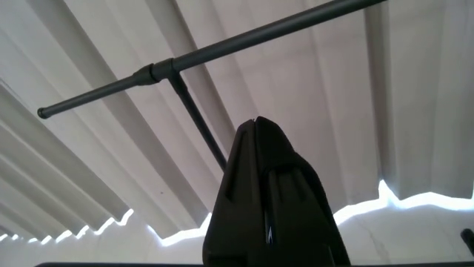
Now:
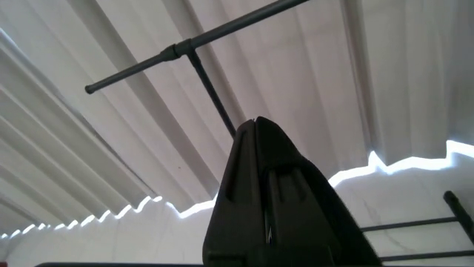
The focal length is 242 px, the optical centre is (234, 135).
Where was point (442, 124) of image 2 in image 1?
[467, 160]
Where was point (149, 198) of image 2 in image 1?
[132, 214]
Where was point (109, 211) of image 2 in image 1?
[87, 227]
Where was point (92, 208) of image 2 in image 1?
[68, 223]
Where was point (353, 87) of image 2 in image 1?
[368, 114]
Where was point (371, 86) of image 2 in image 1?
[389, 113]
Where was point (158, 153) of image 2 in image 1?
[142, 172]
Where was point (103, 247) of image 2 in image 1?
out of view
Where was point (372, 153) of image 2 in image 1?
[382, 182]
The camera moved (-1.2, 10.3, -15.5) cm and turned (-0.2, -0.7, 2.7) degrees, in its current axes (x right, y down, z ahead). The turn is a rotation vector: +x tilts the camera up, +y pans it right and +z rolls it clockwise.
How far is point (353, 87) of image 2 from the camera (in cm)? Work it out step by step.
Match in image 1: (368, 114)
Lens distortion: small
With the camera's turn undone = (368, 114) rotated by (0.2, 0.7, -2.7) degrees = (371, 107)
Parallax in y = 107 - 87 = 20 px
Pixels from centre = 107 - 135 = -28 px
Depth = (focal length * move down - pixels from centre * move ahead) / parallax = (242 * 10.3 - (-28) * (-15.5)) / 20 = (2492.6 - 434) / 20 = 2058.6 / 20 = 102.9 cm
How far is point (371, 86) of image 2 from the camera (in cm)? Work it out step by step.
Match in image 1: (389, 113)
Lens distortion: small
With the camera's turn undone = (389, 113) rotated by (0.2, 0.7, -2.7) degrees = (392, 105)
Parallax in x = 392 - 371 = 21 px
Pixels from centre = 392 - 234 = 158 px
Depth = (focal length * move right - pixels from centre * move ahead) / parallax = (242 * (-1.2) - 158 * (-15.5)) / 21 = (-290.4 - (-2449)) / 21 = 2158.6 / 21 = 102.8 cm
